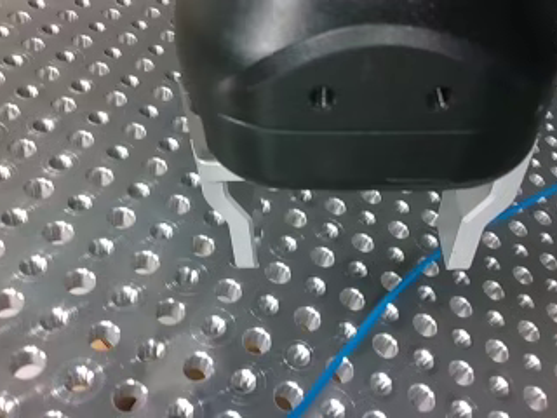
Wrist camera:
From the lens, the spot at pixel 345,328 is about eighteen centimetres away.
Along the camera's viewing axis, the spot at pixel 408,323 is nineteen centimetres out.
The spot at pixel 408,323 and the spot at pixel 209,305 sit about seven centimetres from each other.
Looking through the camera, the spot at pixel 230,378 is about sixteen centimetres away.
From the lens, the spot at pixel 209,305 is about seventeen centimetres away.
From the look of it, the spot at pixel 425,302 is nineteen centimetres from the camera.
Relative to the camera, the spot at pixel 232,317 sits at a depth of seventeen centimetres.
